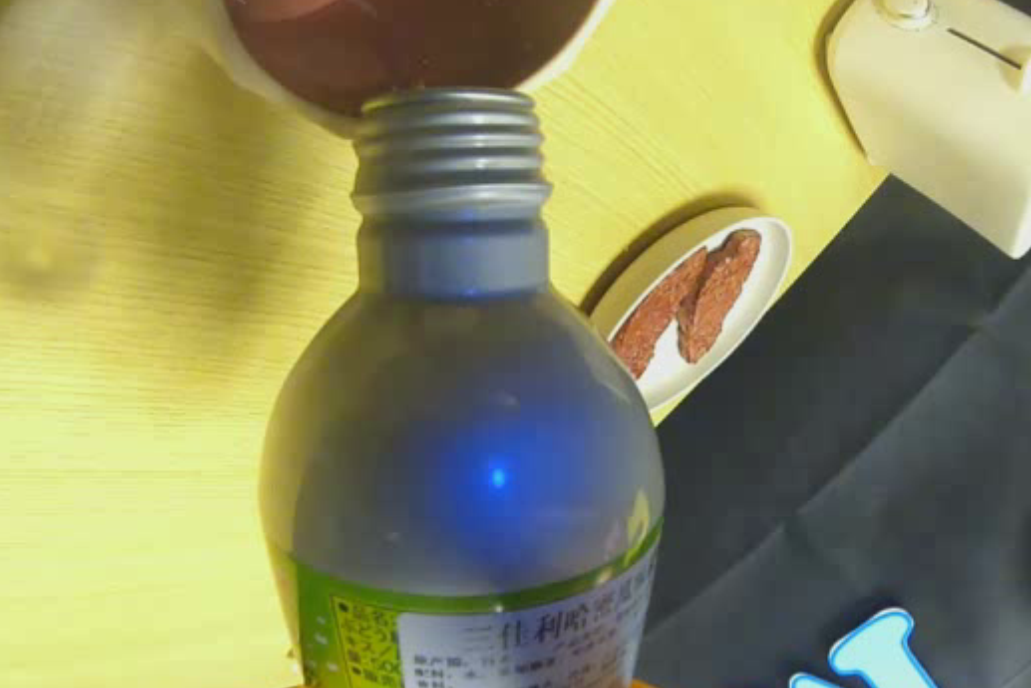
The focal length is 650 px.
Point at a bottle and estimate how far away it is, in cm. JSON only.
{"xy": [461, 447], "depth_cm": 7.7}
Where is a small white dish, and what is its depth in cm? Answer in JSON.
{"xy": [665, 381], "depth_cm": 52.4}
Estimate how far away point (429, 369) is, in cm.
8.0
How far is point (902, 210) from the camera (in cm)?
56.2
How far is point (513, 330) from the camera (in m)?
0.083
